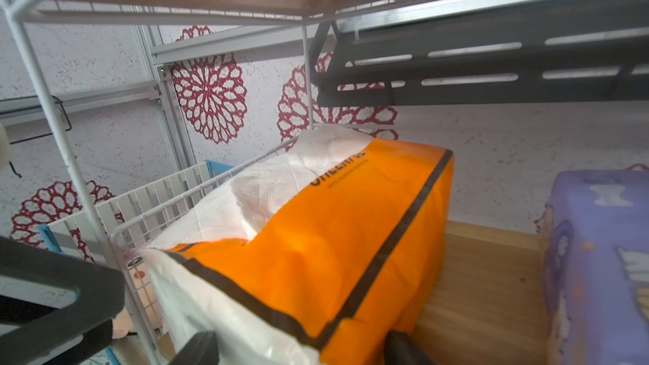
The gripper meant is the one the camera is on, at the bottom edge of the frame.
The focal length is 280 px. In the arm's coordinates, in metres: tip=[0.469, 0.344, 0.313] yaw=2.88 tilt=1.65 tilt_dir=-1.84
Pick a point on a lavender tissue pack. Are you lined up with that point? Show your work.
Lavender tissue pack: at (621, 219)
Where the gripper would land if lowered vertically: (301, 349)
Gap right in the image ≈ 0.128 m
Gap up in the image ≈ 0.029 m
Image right, in the arm's axes = (cos(yaw), sin(yaw)) = (cos(2.88), sin(2.88)) = (-0.966, 0.259)
Image up, in the arm's axes = (-sin(yaw), cos(yaw)) = (-0.259, -0.966)
Move = gap right × image right + gap up × image up = 0.128 × (-0.966, 0.259) + 0.029 × (-0.259, -0.966) = (-0.131, 0.005) m
New position = tip + move = (0.469, 0.344) + (-0.131, 0.005) = (0.338, 0.349) m
Length of the move = √((-0.131)² + 0.005²) = 0.131 m
Lined up (within 0.02 m)? 0.131 ≥ 0.02, so no
